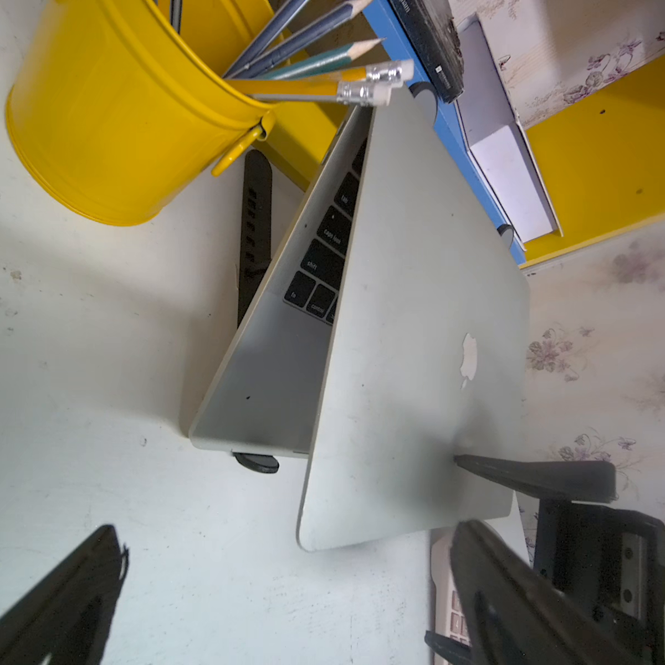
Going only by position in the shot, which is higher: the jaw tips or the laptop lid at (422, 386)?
In the shot, the laptop lid at (422, 386) appears higher than the jaw tips.
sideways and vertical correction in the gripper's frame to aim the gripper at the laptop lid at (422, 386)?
The in-plane displacement from the gripper axis to the laptop lid at (422, 386) amounts to 2.9 inches to the right and 1.3 inches down.
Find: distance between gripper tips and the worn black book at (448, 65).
Around 13.4 inches to the worn black book at (448, 65).
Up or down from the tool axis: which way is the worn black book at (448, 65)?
In the gripper's frame, the vertical direction toward the worn black book at (448, 65) is up.
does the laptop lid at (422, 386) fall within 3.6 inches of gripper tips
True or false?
false
